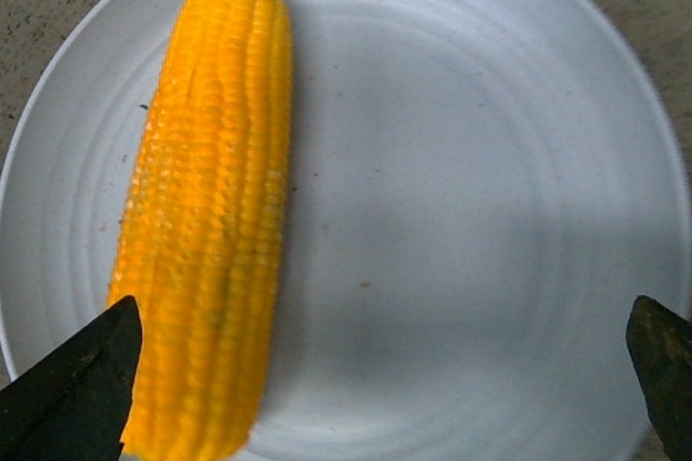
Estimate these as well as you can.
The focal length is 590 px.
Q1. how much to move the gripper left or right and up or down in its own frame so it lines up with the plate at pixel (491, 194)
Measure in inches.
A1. The gripper should go 1.9 inches right and 1.4 inches down.

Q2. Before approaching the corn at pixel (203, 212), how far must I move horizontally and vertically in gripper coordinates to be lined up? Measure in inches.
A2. The in-plane displacement from the gripper axis to the corn at pixel (203, 212) amounts to 1.7 inches left and 1.0 inches down.

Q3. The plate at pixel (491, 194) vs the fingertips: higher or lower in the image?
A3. In the image, the plate at pixel (491, 194) appears higher than the fingertips.

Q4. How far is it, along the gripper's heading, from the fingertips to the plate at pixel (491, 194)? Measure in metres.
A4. I'd say 0.096 metres.

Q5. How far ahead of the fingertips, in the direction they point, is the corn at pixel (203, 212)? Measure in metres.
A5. About 0.069 metres.

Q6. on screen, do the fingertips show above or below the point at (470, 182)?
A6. The fingertips appear below the point at (470, 182) in the picture.

